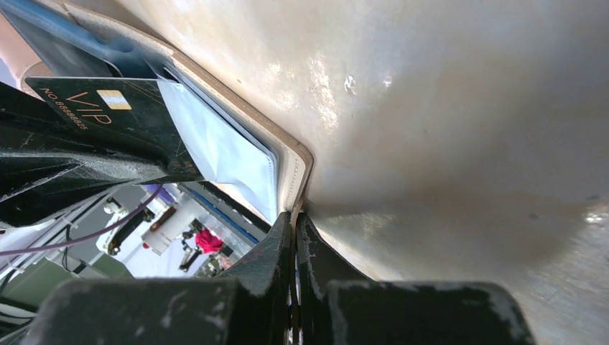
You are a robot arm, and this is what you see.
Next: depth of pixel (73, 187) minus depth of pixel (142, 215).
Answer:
About -128.3 centimeters.
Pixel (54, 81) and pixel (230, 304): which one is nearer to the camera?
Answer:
Pixel (230, 304).
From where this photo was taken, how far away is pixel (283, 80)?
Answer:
About 7.4 centimeters.
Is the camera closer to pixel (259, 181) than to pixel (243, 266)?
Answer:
No.
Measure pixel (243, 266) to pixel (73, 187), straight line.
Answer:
About 12.8 centimeters.
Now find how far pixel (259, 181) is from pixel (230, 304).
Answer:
About 9.7 centimeters.
